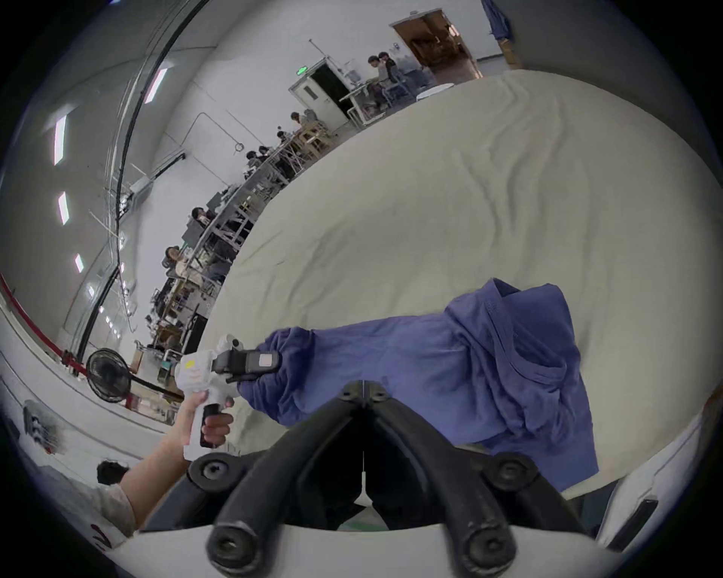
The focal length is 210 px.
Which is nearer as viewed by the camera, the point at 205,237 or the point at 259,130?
the point at 205,237

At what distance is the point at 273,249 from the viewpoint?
723 millimetres

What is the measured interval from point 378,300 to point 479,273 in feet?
0.47

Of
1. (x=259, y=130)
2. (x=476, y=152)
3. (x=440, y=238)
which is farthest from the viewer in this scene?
(x=259, y=130)

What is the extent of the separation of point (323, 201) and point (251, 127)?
7.57m

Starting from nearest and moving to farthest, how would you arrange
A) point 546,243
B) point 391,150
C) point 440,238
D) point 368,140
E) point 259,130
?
point 546,243 < point 440,238 < point 391,150 < point 368,140 < point 259,130

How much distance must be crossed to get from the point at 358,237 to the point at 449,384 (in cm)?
32.6

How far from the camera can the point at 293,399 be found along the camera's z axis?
10.15 inches

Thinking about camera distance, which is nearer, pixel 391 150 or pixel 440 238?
pixel 440 238

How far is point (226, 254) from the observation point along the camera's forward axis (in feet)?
7.82

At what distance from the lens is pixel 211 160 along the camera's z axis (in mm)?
5877

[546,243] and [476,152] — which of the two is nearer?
[546,243]

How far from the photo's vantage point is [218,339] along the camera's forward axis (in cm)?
66.8

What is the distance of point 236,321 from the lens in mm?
622

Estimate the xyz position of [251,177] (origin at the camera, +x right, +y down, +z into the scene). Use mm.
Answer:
(-1223, -1254, 1981)

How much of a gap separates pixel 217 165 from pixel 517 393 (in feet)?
31.24

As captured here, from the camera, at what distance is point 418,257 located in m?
0.30

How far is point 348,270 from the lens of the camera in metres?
0.39

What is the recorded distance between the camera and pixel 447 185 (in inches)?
13.62

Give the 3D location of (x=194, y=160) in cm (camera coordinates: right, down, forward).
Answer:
(-654.4, -508.4, 570.1)

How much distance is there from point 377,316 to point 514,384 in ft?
0.64

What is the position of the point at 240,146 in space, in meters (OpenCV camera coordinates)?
(-4.251, -5.009, 5.634)

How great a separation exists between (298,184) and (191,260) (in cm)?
151.2
